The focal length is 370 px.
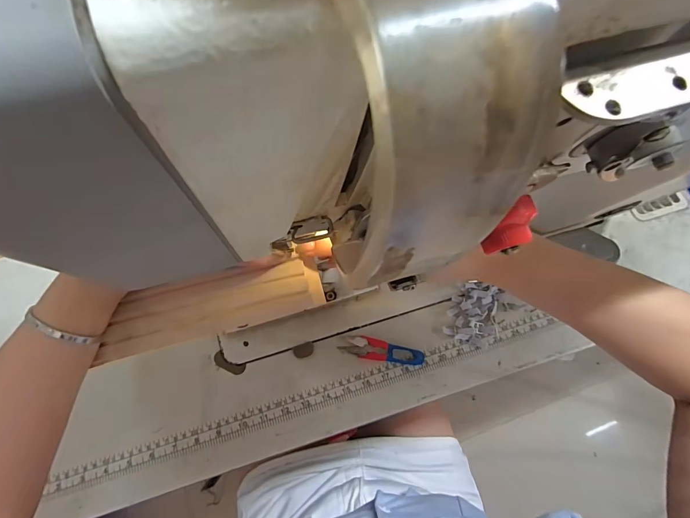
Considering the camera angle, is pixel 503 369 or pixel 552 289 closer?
pixel 552 289

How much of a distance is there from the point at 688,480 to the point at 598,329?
115mm

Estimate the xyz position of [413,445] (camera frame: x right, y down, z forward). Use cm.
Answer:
(10.8, 29.8, 59.2)

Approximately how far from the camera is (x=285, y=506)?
0.533m

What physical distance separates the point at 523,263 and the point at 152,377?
421 mm

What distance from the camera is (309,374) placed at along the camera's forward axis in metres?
0.450

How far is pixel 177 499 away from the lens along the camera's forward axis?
3.573 feet

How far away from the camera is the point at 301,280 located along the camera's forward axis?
295 mm

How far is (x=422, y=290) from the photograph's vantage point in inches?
18.97

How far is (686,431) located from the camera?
28.3cm

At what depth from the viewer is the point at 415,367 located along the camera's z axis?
0.461 m

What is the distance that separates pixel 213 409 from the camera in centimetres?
42.8

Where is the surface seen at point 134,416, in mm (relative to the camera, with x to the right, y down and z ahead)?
(-253, 190, 426)

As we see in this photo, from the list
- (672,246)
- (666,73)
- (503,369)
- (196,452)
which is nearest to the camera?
(666,73)

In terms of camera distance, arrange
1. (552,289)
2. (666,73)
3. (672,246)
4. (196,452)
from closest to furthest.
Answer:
(666,73) → (552,289) → (196,452) → (672,246)

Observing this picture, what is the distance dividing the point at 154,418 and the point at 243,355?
4.88 inches

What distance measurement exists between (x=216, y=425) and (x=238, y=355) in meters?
0.082

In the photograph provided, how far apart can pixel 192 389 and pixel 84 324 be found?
0.707ft

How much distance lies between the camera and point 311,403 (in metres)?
0.439

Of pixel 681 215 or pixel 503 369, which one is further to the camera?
pixel 681 215

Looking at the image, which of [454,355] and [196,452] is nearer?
[196,452]

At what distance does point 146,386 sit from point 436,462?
1.475 ft

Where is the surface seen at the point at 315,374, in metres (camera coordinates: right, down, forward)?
(-0.037, 0.142, 0.450)
